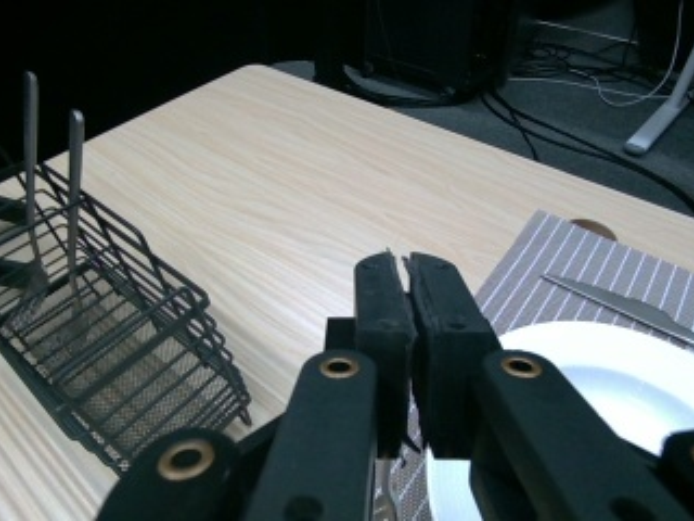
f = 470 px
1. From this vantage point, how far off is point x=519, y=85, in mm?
1915 mm
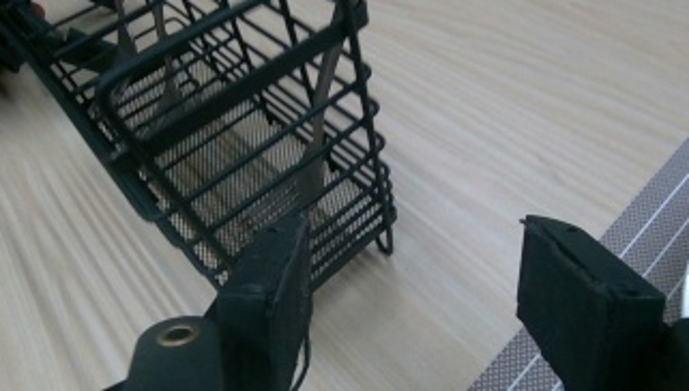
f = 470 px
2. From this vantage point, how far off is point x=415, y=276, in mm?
221 mm
